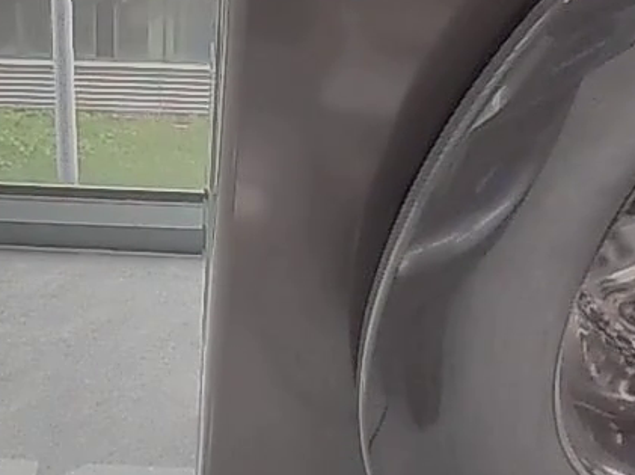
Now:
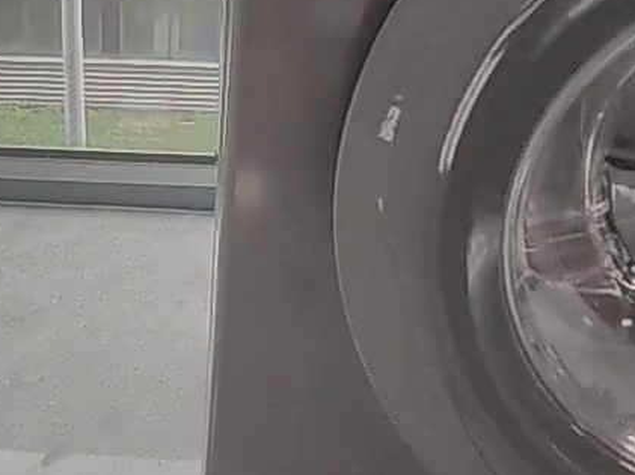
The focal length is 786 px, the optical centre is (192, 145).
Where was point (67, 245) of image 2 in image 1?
[46, 294]
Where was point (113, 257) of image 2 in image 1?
[97, 308]
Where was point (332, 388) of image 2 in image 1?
out of view
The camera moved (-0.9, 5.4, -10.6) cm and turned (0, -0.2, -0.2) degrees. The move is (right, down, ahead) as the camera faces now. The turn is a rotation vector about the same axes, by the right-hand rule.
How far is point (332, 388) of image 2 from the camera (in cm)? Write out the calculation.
Same point in image 1: out of view, so can't triangulate
Estimated depth ≈ 49.6 cm
